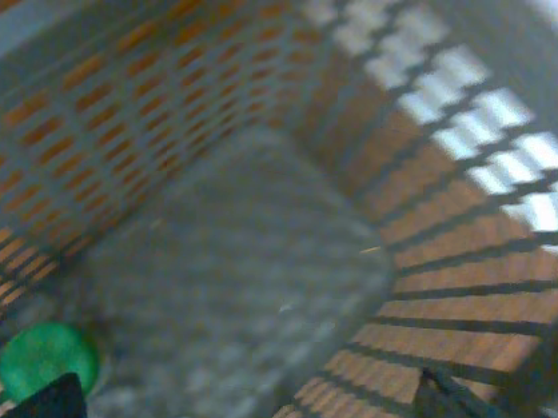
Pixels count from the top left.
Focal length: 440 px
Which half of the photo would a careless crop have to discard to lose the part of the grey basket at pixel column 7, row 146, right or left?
left
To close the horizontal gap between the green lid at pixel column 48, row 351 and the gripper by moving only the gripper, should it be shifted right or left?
left
